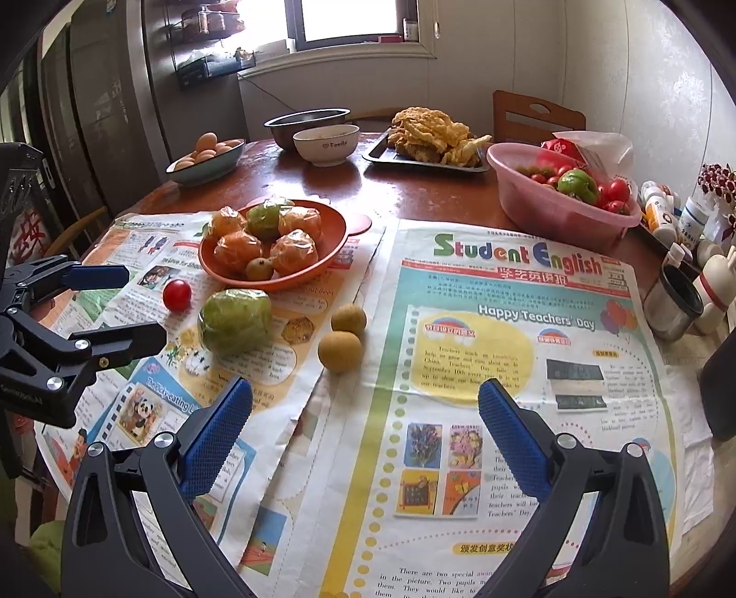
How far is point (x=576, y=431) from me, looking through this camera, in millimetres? 126 mm
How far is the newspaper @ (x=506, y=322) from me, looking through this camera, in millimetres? 192 mm
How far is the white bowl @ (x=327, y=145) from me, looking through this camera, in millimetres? 387 mm
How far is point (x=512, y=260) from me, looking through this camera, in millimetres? 230 mm
